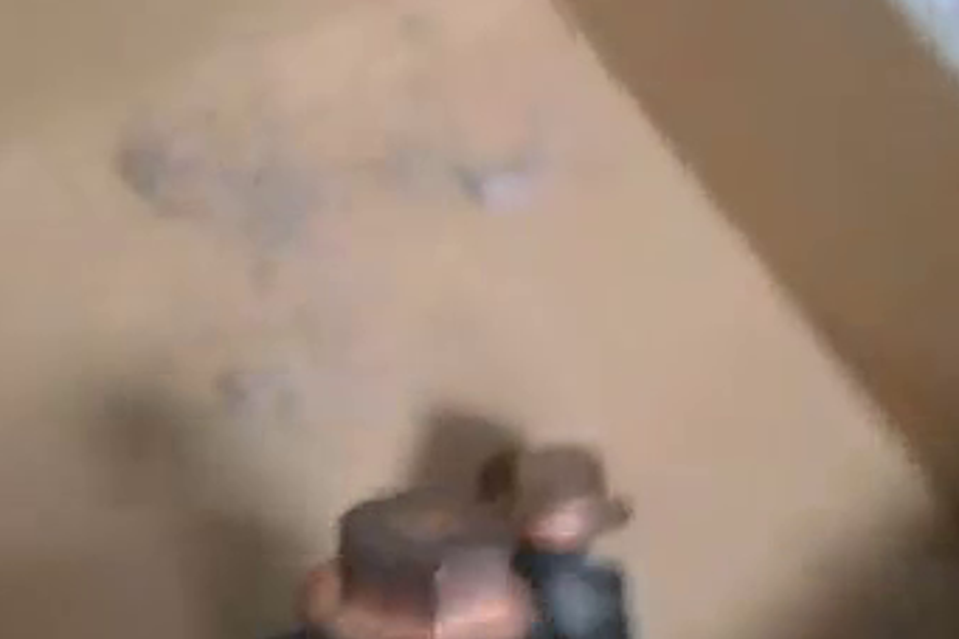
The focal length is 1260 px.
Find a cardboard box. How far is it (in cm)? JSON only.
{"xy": [94, 178], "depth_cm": 16.7}
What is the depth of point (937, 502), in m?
0.19
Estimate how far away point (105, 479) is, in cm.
15.4
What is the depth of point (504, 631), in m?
0.11
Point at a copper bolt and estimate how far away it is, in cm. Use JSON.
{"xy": [420, 595], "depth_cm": 10.9}
